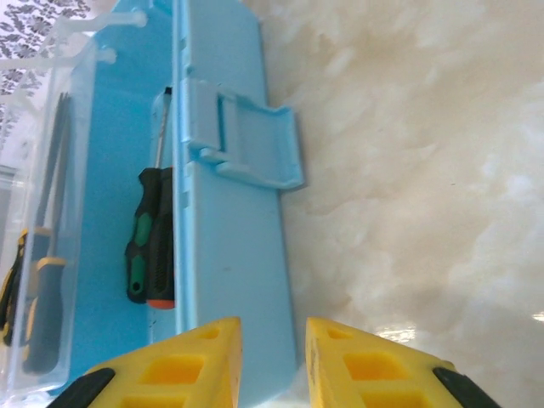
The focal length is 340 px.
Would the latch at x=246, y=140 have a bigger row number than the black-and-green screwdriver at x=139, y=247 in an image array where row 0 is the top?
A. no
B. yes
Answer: A.
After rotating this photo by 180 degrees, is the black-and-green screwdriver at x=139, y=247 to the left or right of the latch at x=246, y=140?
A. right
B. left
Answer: A.
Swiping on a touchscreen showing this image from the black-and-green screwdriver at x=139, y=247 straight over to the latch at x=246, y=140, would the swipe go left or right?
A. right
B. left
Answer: A.
